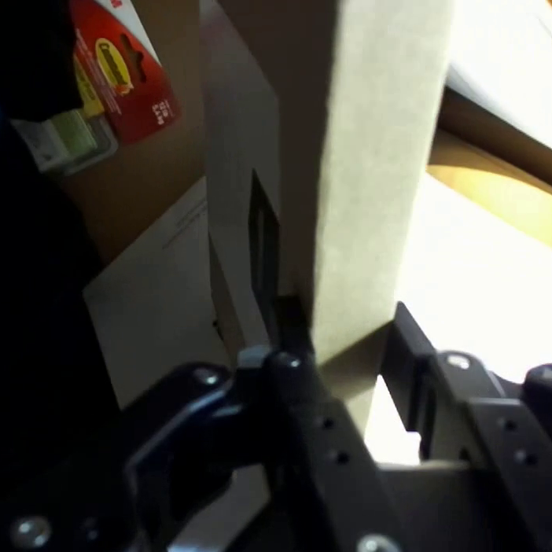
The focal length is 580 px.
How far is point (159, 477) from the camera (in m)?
0.102
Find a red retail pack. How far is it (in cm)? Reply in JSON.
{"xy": [115, 53], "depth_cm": 36.8}
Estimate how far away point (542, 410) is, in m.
0.119
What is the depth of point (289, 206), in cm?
14.7
